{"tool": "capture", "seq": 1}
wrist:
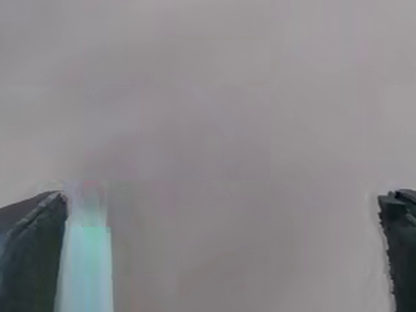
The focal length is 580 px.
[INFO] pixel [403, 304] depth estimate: 9.2 centimetres
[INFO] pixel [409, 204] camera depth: 9.4 centimetres
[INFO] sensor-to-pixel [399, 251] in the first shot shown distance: 9.5 centimetres
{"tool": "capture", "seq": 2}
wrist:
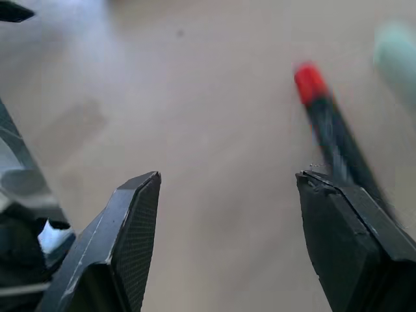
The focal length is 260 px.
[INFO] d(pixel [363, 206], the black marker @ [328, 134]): 11.4 centimetres
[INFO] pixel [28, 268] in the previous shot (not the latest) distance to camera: 7.6 centimetres
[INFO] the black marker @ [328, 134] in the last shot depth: 16.9 centimetres
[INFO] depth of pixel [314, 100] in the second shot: 18.3 centimetres
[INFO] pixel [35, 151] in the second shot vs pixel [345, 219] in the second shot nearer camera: pixel [345, 219] in the second shot
